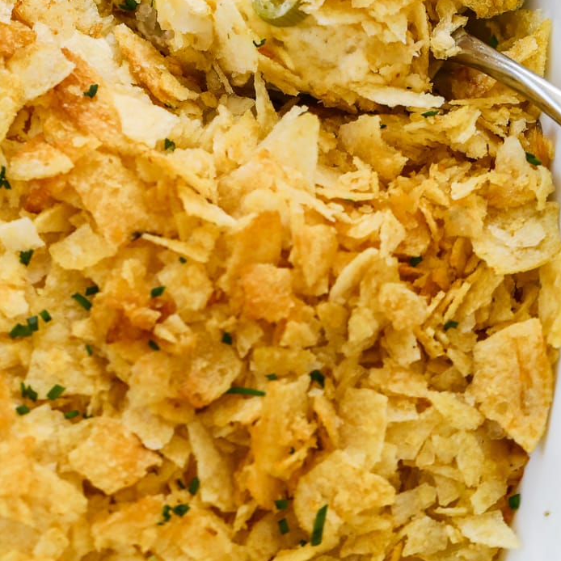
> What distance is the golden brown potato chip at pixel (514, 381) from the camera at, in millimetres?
376
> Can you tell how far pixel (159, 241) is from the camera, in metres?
0.369
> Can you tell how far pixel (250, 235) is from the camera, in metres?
0.369
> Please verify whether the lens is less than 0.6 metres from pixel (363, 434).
Yep
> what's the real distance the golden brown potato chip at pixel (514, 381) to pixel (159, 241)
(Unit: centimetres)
7.6
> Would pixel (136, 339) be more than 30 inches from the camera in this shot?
Nope
